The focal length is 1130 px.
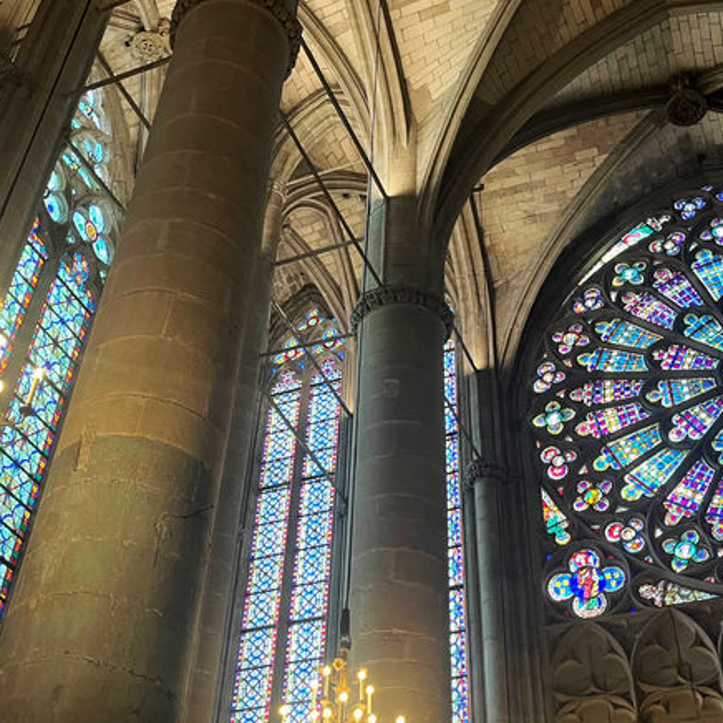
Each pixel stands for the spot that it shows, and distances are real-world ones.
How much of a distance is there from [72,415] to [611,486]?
36.5 ft

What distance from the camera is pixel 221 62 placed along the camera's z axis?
823 cm

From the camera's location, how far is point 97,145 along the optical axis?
1750cm

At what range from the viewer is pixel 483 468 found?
16270mm

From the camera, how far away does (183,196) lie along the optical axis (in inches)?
288

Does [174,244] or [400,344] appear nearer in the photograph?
[174,244]

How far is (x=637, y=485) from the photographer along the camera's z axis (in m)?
16.0

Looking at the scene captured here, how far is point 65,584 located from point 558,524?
11.3 m

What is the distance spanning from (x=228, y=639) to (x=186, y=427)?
34.6 feet

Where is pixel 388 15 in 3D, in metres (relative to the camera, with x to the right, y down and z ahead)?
(0.36, -4.51, 14.62)

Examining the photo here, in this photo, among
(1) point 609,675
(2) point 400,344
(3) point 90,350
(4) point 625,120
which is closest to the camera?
(3) point 90,350

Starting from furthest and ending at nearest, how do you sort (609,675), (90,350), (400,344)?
(609,675)
(400,344)
(90,350)

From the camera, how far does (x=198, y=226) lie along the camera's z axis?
7.16 m

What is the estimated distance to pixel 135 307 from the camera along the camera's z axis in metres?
6.76

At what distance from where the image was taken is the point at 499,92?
47.5 ft

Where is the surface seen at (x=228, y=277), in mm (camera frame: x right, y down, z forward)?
(-840, -527, 7104)

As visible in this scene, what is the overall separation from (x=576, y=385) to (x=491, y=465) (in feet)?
6.75

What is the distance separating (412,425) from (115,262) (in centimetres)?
472

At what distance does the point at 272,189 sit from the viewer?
15.9 m

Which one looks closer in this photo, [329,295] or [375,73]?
[375,73]

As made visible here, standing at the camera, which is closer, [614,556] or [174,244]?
[174,244]

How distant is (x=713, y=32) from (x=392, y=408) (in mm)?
8669

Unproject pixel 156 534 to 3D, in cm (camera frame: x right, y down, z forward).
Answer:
(-106, 90, 589)
